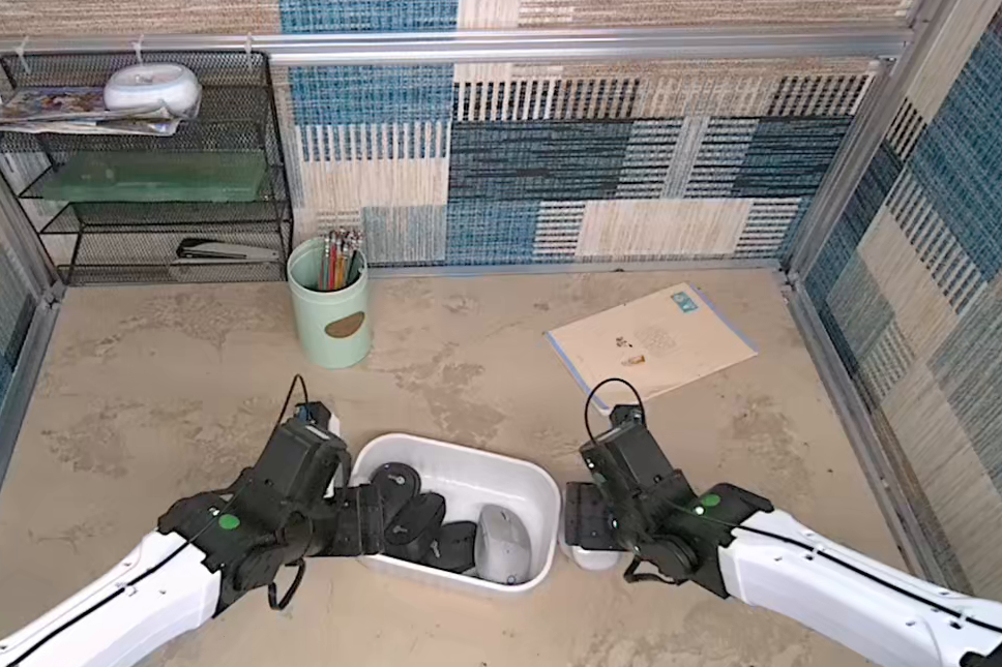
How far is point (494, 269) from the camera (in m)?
1.270
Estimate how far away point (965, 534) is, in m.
0.926
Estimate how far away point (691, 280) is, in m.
1.218
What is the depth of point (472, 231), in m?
1.215
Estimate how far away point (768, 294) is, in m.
1.210
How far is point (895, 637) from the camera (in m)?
0.483
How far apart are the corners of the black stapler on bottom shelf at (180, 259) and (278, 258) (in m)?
0.142
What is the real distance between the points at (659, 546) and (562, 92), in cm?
64.3
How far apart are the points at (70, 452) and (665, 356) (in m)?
0.827
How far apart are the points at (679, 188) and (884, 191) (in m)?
0.261
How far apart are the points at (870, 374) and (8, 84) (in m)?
1.196
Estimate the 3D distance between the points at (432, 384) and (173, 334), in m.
0.390
